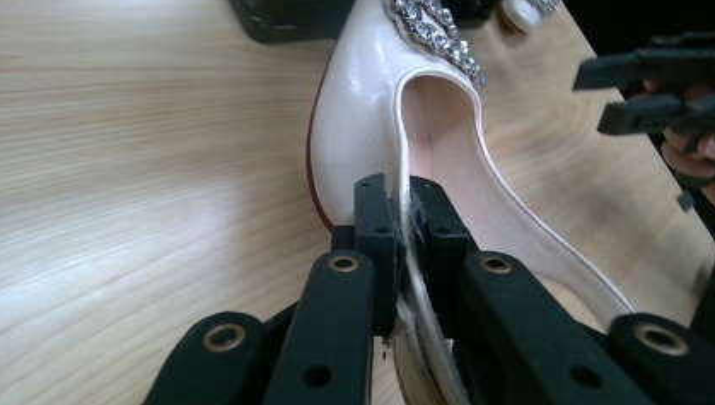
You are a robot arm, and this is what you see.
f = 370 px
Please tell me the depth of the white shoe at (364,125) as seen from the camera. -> 0.134 m
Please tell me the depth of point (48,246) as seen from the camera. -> 0.139 m
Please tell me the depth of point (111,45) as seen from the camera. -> 0.179 m
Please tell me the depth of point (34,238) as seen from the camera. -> 0.138 m
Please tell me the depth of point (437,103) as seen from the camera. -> 0.173 m
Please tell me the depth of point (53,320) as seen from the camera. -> 0.132 m
